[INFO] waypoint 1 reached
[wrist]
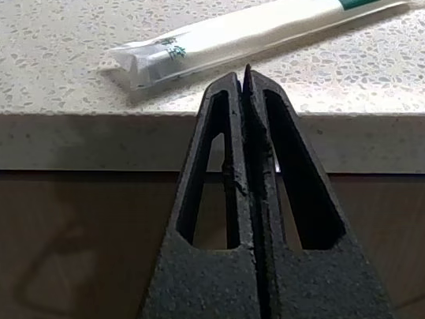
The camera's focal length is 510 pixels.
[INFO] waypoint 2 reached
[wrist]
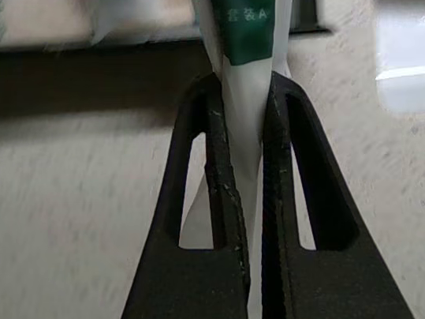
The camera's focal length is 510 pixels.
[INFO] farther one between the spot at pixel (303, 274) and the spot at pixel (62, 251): the spot at pixel (62, 251)
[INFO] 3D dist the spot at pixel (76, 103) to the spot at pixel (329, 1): 6.0 inches
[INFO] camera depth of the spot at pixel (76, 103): 10.8 inches
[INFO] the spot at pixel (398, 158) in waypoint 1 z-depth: 10.1 inches
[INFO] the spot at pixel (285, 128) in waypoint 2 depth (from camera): 4.3 inches
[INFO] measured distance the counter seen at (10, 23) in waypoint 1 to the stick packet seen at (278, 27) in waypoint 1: 6.4 inches
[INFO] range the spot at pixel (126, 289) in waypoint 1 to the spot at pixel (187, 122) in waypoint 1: 7.0 inches
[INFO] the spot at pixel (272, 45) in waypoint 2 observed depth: 4.5 inches
